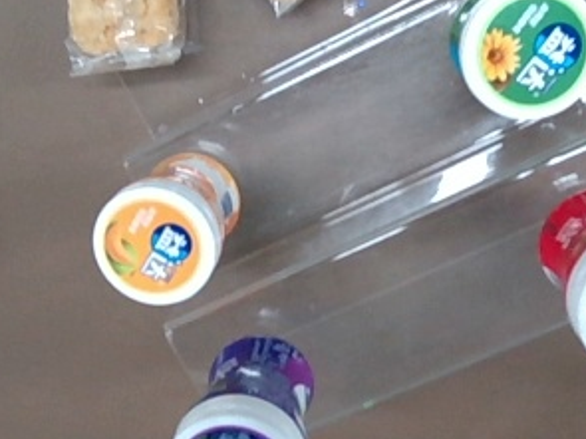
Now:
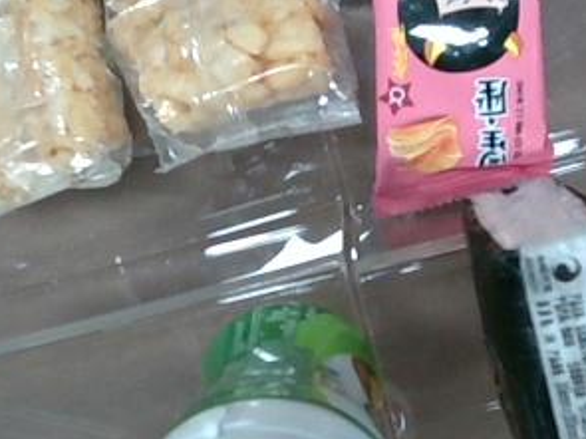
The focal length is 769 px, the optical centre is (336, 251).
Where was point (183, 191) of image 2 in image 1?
out of view
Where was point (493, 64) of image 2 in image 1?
out of view
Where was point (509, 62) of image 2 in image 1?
out of view
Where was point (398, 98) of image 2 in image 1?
out of view
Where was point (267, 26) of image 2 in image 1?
out of view
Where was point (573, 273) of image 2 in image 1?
out of view
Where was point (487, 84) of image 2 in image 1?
out of view
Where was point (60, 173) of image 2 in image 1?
out of view
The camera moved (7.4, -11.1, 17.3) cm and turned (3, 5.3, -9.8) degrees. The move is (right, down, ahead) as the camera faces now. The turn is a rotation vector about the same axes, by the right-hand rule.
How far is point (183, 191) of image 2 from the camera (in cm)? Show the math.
Same point in image 1: out of view, so can't triangulate
Depth by eye ≈ 29.2 cm
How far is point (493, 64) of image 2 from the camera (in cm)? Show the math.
Same point in image 1: out of view, so can't triangulate
Depth by eye ≈ 21.7 cm
